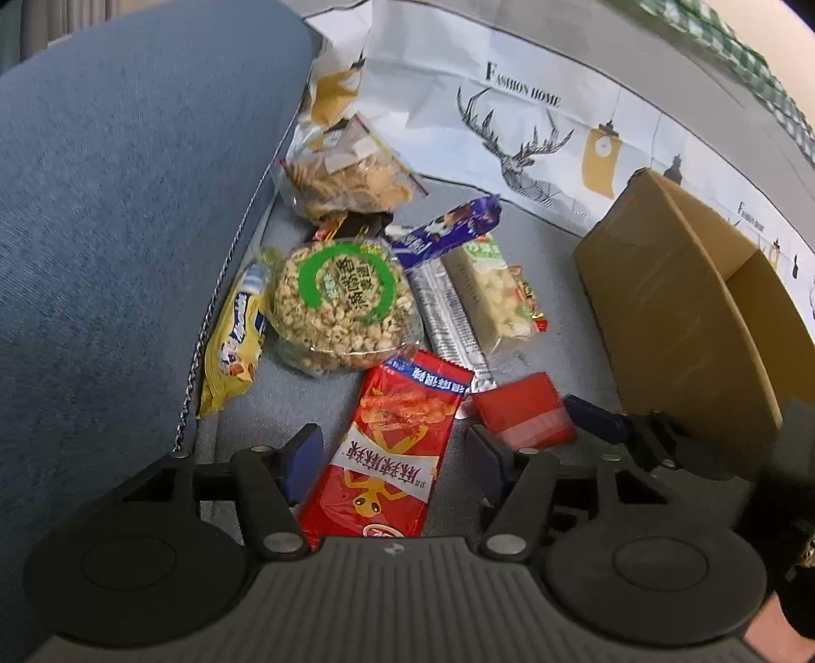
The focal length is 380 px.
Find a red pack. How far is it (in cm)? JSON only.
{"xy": [377, 482], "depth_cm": 18.7}
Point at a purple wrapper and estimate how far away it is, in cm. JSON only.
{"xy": [477, 217], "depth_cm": 22.9}
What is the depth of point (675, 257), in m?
0.233
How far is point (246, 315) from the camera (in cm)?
20.5
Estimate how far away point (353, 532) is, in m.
0.167
